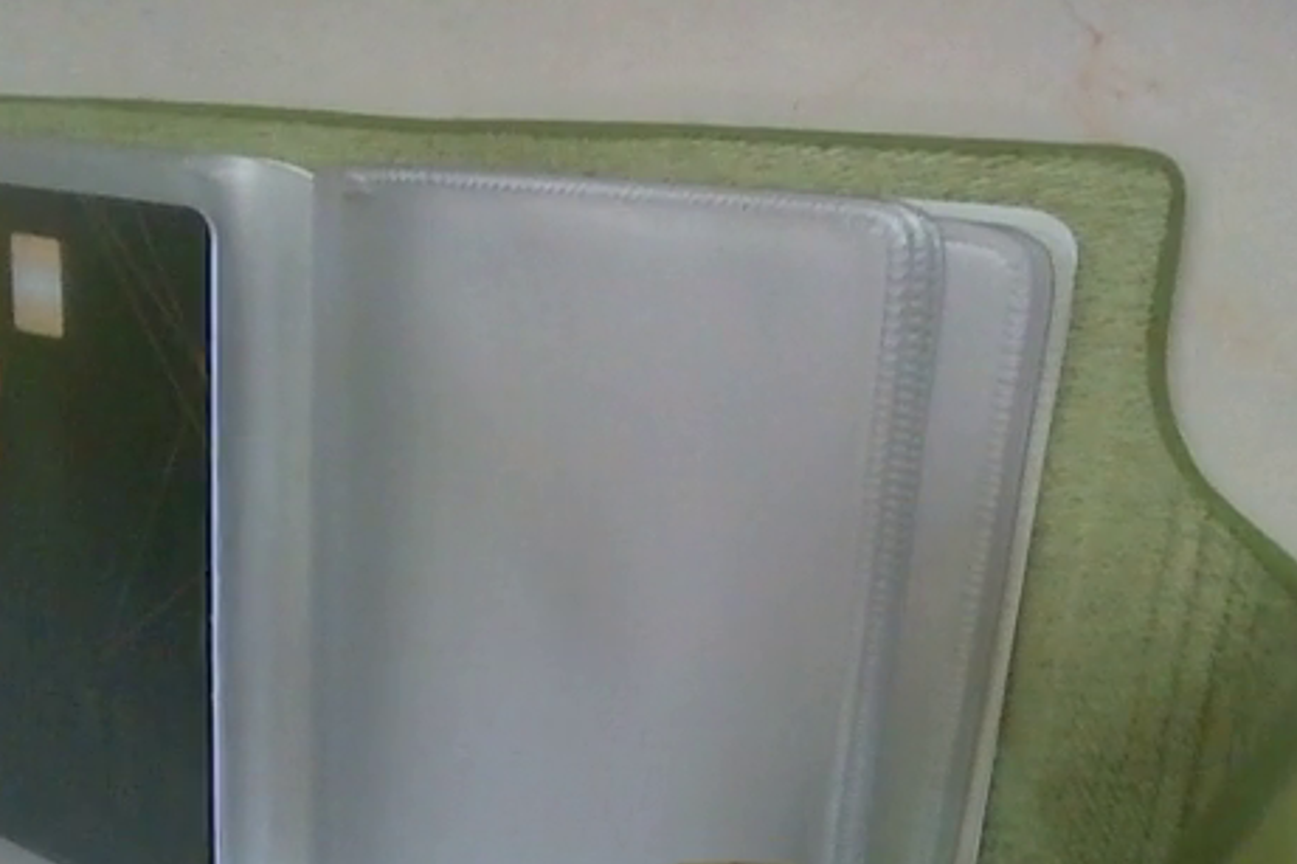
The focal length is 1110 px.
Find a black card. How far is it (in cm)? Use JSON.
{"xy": [63, 302], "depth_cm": 12.4}
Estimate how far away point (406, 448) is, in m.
0.11
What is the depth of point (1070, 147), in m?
0.09
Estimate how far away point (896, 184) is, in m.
0.09
